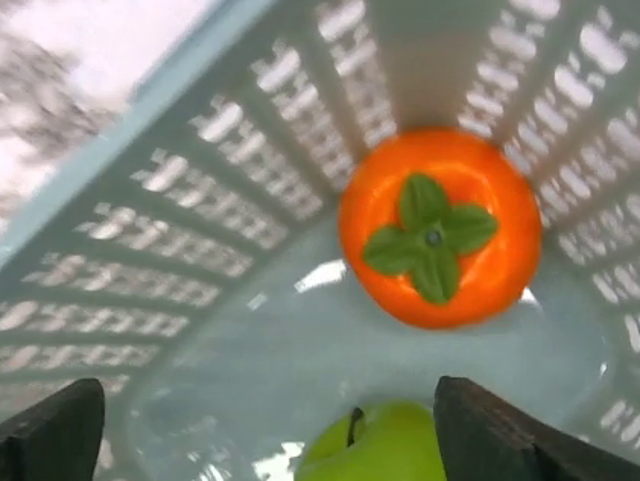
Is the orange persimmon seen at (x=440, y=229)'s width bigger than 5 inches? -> No.
